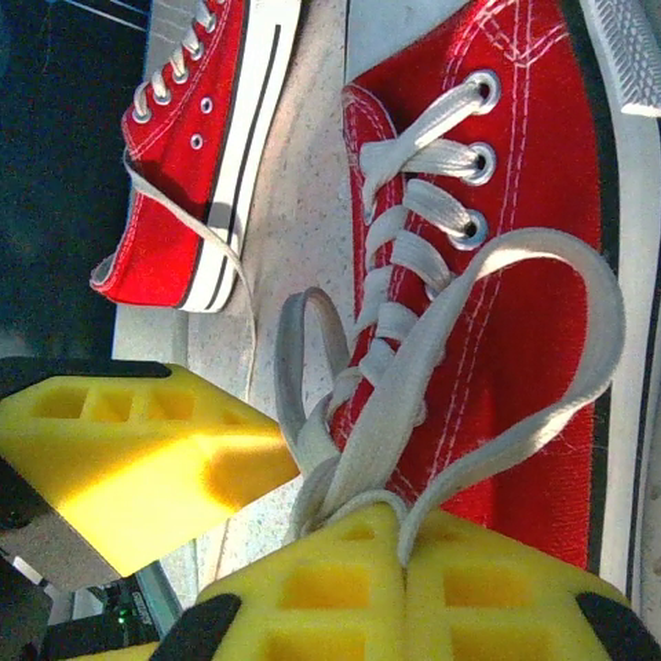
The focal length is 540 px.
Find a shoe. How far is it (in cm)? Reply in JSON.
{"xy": [196, 123], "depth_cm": 28.5}
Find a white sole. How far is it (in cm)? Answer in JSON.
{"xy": [218, 276], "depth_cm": 31.8}
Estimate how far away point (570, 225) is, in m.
0.108
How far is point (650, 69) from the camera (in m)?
0.111
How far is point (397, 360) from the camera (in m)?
0.091
